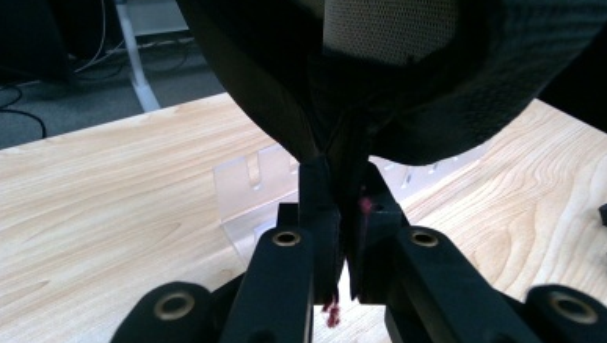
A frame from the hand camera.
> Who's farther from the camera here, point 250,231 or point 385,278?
point 250,231
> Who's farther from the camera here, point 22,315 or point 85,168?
point 85,168
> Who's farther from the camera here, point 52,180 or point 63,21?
point 63,21
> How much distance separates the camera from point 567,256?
around 303 mm
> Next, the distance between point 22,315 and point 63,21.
around 1645 mm
